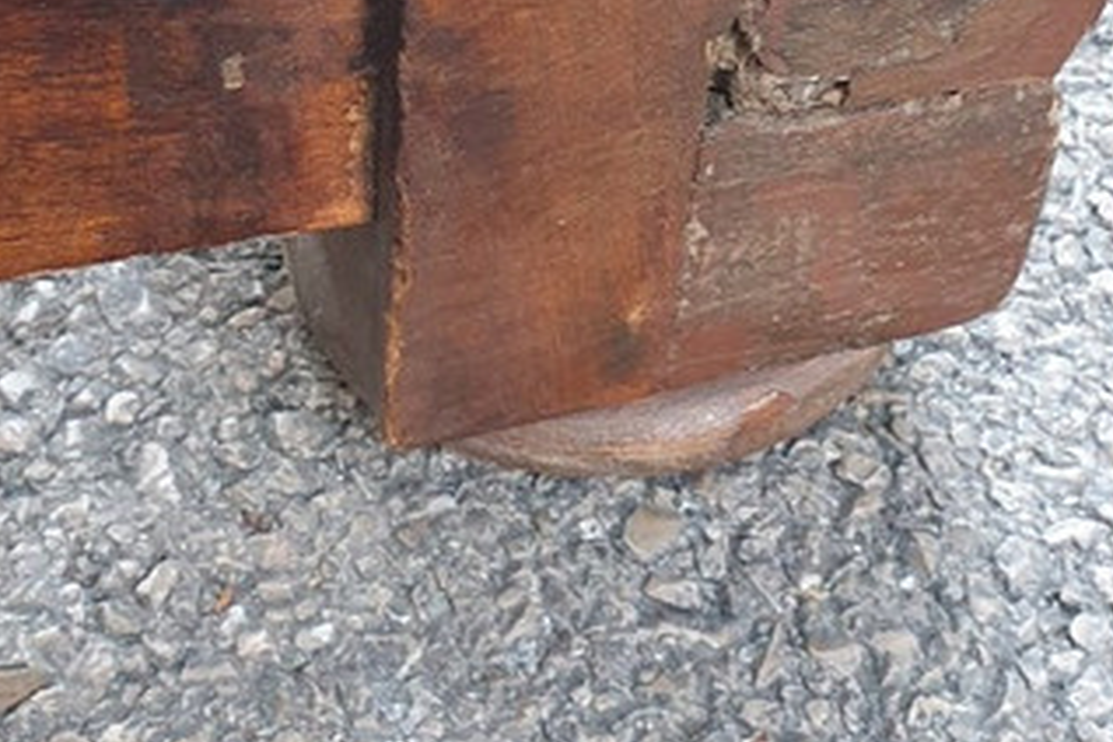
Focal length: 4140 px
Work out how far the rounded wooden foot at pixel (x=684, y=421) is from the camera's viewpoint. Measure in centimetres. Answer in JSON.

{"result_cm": 52.9}

